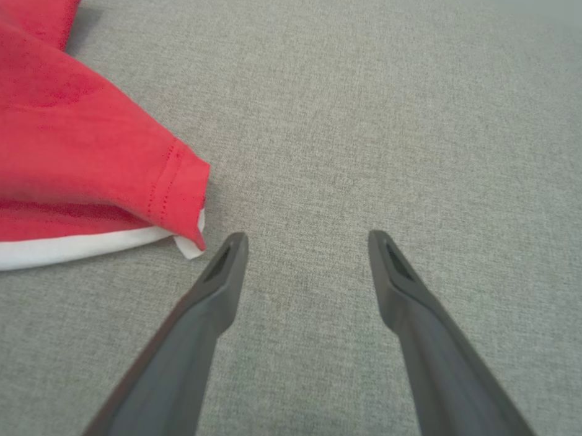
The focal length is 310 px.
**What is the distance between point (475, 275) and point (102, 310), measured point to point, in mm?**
Approximately 178mm.

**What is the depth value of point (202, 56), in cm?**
Approximately 20.6cm.

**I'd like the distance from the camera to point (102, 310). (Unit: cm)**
Approximately 13.7cm.

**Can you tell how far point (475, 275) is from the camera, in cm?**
Approximately 15.2cm.

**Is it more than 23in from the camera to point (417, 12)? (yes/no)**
No.

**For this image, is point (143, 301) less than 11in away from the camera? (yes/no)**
Yes.

